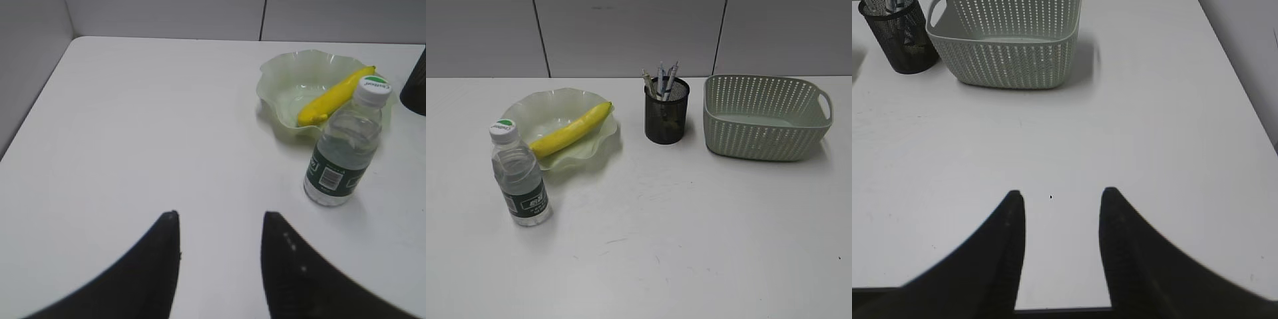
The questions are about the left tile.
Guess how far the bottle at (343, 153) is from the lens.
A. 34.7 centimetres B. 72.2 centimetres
A
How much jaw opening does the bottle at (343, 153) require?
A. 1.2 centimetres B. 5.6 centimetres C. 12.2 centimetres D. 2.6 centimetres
B
